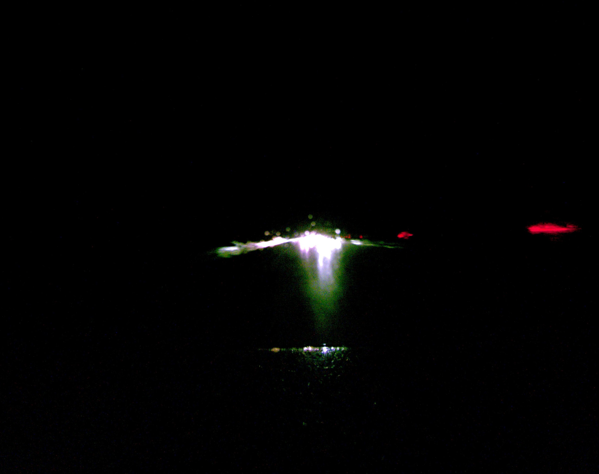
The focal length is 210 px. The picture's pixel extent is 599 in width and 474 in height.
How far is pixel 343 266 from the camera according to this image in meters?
11.4

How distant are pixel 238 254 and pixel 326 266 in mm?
8006

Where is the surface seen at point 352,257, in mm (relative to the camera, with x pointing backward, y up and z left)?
(-15615, -1352, -3885)

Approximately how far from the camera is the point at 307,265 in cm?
1257

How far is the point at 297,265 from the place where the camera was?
1245 centimetres

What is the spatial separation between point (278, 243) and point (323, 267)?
34.6 m

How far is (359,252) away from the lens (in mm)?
19713

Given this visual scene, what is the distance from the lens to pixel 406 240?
22.6 m

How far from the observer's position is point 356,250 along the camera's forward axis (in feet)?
75.0

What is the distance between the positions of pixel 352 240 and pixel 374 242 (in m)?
15.3

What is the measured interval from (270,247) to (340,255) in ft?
56.5

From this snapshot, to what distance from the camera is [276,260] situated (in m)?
15.0

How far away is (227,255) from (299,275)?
6.99m

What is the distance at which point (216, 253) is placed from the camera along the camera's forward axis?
12646mm

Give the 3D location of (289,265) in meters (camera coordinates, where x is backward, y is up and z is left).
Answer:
(-12.71, -1.55, 0.66)

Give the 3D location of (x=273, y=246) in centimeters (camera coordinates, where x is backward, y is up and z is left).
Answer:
(-3498, -125, 444)

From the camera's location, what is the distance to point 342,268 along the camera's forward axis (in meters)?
10.6
